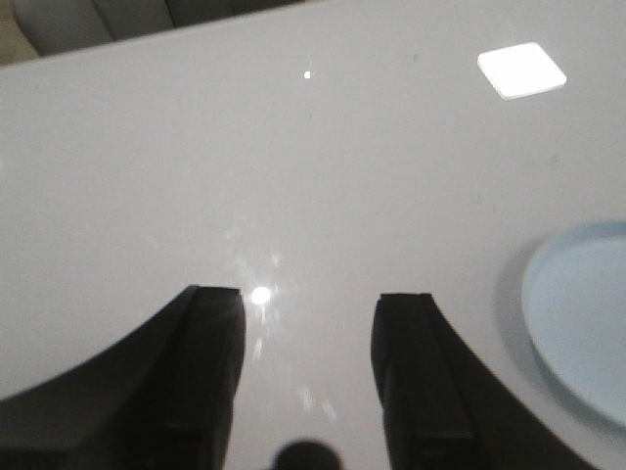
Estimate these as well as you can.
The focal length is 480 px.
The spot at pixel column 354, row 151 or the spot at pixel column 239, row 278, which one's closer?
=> That's the spot at pixel column 239, row 278.
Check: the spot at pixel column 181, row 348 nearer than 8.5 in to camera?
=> Yes.
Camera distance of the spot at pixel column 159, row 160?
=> Its depth is about 21.2 in.
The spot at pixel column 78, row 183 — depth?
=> Close to 20.9 in.
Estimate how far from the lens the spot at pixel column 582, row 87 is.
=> Estimated at 20.8 in.
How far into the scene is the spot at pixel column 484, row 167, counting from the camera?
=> The camera is 18.8 in from the spot at pixel column 484, row 167.
